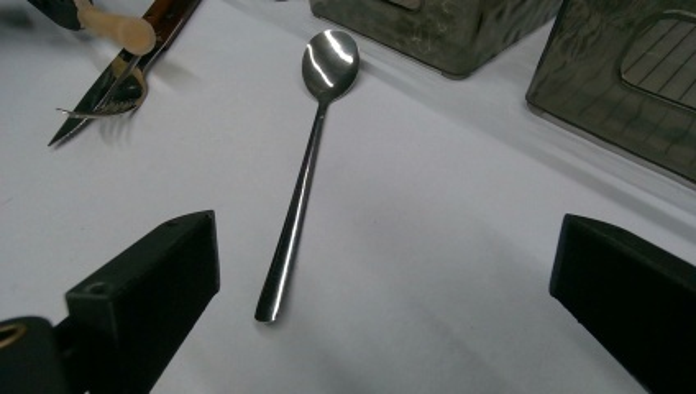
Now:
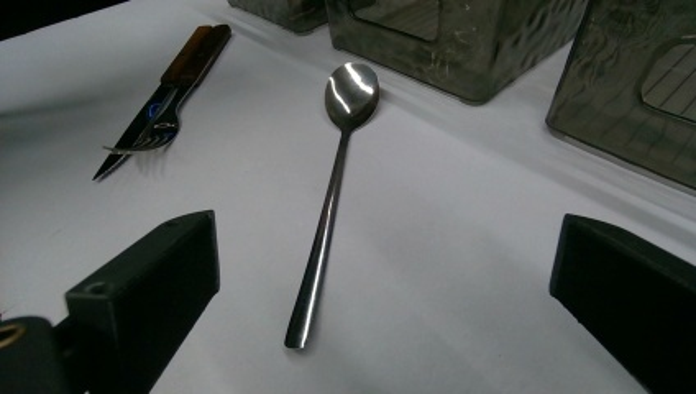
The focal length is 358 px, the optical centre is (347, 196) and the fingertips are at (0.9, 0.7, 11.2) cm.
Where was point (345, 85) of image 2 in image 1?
[324, 53]
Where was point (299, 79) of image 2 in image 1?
[275, 46]
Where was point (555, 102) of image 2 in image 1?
[536, 78]
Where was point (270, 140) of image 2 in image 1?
[243, 109]
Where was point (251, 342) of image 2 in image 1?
[220, 315]
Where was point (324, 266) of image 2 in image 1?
[297, 240]
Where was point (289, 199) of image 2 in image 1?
[262, 170]
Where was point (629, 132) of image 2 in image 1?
[606, 110]
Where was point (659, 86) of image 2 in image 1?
[638, 63]
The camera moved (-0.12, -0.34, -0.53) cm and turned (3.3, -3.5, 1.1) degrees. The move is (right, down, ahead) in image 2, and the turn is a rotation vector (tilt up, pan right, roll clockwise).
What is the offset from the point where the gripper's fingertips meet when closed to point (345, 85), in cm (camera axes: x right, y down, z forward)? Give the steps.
Match in image 1: (324, 53)
Lens distortion: small
Without the rotation = (324, 53) rotated by (-3.3, 3.5, -1.1) degrees = (344, 77)
Shift in y = 77 - 85 = -8 px, too small to triangulate
Estimated depth ≈ 22.8 cm
Right of the camera = (x - centre x) · depth / focal length = (345 - 347) · 22.8 / 358 = -0.1 cm
Down from the camera = (y - centre y) · depth / focal length = (85 - 196) · 22.8 / 358 = -7.1 cm
Offset = (right, down, depth) - fingertips = (-0.1, -7.1, 22.8) - (0.9, 0.7, 11.2) = (-1.0, -7.8, 11.6) cm
Is that point where the fingertips would close? no
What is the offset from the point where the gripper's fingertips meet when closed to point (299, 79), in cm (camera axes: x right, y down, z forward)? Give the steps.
Match in image 1: (275, 46)
Lens distortion: small
Without the rotation = (275, 46) rotated by (-3.3, 3.5, -1.1) degrees = (296, 72)
Shift in y = 72 - 79 = -7 px, too small to triangulate
Estimated depth ≈ 27.4 cm
Right of the camera = (x - centre x) · depth / focal length = (299 - 347) · 27.4 / 358 = -3.7 cm
Down from the camera = (y - centre y) · depth / focal length = (79 - 196) · 27.4 / 358 = -9.0 cm
Offset = (right, down, depth) - fingertips = (-3.7, -9.0, 27.4) - (0.9, 0.7, 11.2) = (-4.6, -9.7, 16.2) cm
Is that point where the fingertips would close? no
